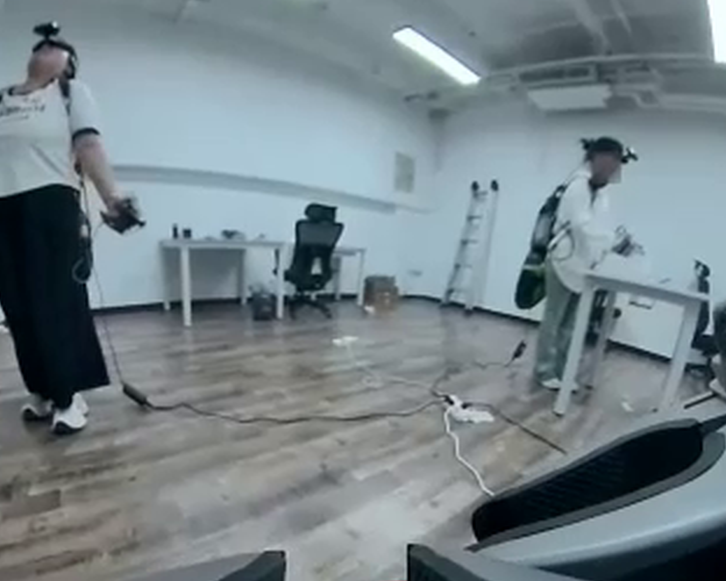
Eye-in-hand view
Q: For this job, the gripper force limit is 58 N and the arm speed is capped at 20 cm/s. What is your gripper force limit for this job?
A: The gripper force limit is 58 N.
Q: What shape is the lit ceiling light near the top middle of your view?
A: It is a long, narrow rectangle.
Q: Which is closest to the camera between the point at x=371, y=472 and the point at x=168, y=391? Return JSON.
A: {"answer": "point at x=371, y=472"}
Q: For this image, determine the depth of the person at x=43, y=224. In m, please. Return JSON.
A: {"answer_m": 1.01}
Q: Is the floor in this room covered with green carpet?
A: No, the floor has a wood-plank look.
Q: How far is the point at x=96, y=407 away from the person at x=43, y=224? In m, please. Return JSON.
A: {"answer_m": 0.81}
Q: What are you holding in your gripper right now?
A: Nothing that can be seen.
